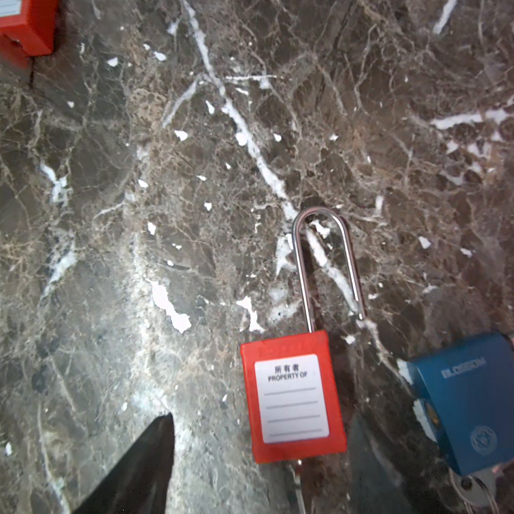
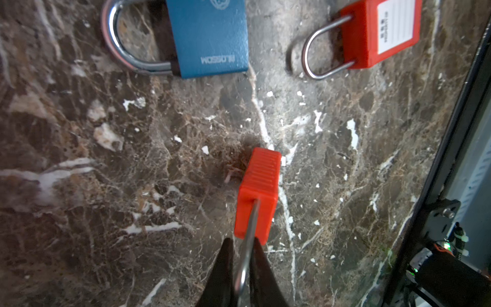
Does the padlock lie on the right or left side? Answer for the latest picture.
right
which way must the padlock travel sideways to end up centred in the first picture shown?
left
